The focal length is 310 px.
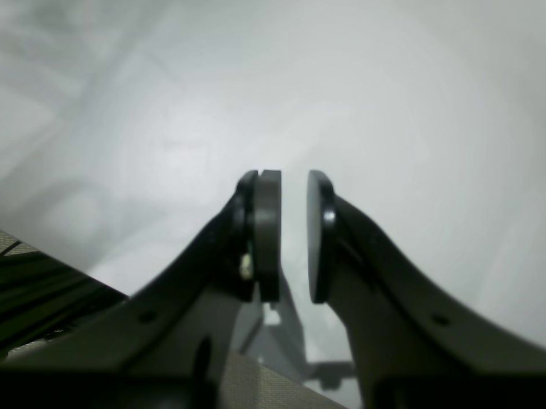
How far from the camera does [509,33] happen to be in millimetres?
306

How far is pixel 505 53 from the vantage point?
1.000ft

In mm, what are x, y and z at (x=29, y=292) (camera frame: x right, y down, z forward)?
(-174, 63, 231)

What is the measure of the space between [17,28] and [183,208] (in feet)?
0.559

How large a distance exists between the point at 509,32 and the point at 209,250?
393mm

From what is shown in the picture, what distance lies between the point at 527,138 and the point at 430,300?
351mm

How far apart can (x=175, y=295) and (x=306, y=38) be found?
26.2 centimetres

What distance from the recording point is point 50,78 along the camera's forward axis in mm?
230

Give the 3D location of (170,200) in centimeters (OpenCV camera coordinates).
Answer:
(-7.8, -0.3, 24.3)

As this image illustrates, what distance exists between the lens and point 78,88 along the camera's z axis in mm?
233

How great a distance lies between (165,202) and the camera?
9.53 inches

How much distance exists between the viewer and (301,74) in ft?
0.869

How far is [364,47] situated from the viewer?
276 millimetres

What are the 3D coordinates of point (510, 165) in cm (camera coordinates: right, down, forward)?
(24.1, -4.0, 30.3)

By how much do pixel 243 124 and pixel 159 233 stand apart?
0.107 m

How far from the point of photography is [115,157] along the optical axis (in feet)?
0.777

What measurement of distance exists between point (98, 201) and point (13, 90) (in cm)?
9.5

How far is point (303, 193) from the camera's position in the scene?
0.859ft
